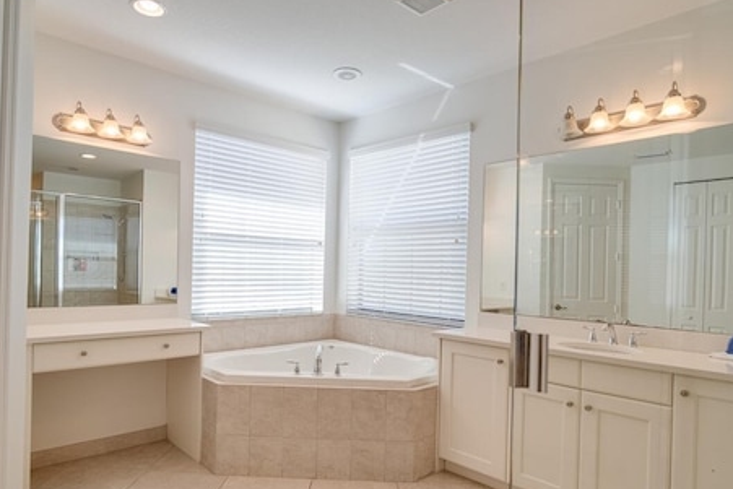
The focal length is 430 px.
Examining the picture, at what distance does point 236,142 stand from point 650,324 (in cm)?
297

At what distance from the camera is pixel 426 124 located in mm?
3389

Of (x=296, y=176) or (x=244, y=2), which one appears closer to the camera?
(x=244, y=2)

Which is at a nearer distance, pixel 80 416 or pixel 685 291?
pixel 685 291

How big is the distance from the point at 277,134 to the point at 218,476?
2556 millimetres

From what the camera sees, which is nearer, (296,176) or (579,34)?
(579,34)

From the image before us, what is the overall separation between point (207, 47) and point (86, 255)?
1.48 meters

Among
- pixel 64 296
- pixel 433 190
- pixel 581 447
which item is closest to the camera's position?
pixel 581 447

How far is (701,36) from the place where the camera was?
2.20m

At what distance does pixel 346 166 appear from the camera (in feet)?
12.8

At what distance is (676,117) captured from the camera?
225 centimetres

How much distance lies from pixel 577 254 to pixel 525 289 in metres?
0.36

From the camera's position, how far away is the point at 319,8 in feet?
7.45

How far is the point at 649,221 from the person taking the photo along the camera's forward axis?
2259 mm

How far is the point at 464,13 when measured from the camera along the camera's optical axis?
7.62ft

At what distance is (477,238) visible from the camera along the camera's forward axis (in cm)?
305

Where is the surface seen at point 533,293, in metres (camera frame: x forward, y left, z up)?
(2.65, -1.01, -0.31)

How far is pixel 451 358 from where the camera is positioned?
8.52 feet

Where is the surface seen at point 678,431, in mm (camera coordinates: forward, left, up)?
(1795, -1289, -782)

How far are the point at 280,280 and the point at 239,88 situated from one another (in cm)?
151

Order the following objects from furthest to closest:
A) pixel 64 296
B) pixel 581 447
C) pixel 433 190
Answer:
pixel 433 190 → pixel 64 296 → pixel 581 447

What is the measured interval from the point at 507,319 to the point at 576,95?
141 centimetres

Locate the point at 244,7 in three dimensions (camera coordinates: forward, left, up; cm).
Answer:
(226, 63, 120)
